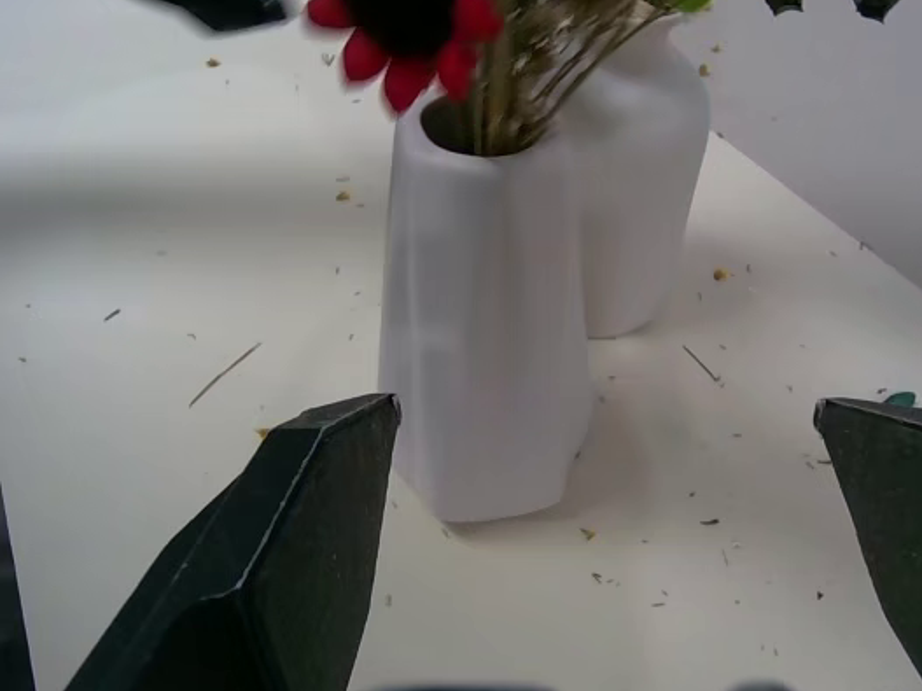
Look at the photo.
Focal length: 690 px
the taller vase at pixel (x=483, y=335) grasp width	0.057 meters
the taller vase at pixel (x=483, y=335) observed depth	0.180 meters
